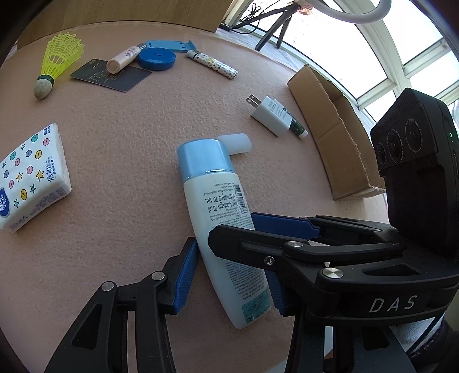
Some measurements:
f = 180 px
[request] With the light-blue cap seen at column 206, row 155 as the goal, is the required motion of the cardboard box seen at column 346, row 150 to the left or to the right in the image?
[reply] Left.
[request] From what you can see, is the light-blue cap seen at column 206, row 155 narrow enough to fit between fingers opened to 9 cm?
[reply] Yes.
[request] Hey, can you tell me whether the light-blue cap seen at column 206, row 155 is closer to the camera or farther from it than the cardboard box seen at column 346, row 150?
[reply] Closer.
